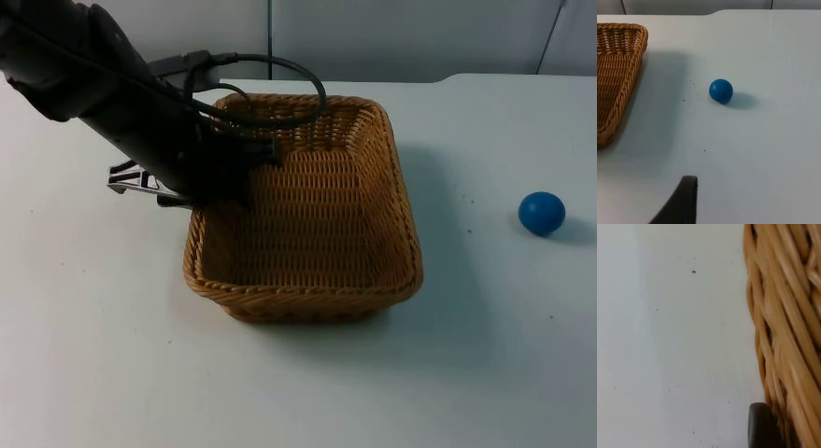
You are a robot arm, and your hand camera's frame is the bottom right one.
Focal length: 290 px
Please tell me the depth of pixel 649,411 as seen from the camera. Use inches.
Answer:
Somewhere near 4.8 inches.
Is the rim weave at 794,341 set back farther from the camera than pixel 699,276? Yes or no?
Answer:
No.
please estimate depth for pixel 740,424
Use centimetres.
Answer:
It's roughly 12.9 centimetres from the lens.
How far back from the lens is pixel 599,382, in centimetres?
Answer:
Pixel 599,382 sits about 11.7 centimetres away.
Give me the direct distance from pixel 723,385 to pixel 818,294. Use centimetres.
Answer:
5.8 centimetres
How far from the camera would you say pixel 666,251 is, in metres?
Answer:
0.132 metres from the camera.
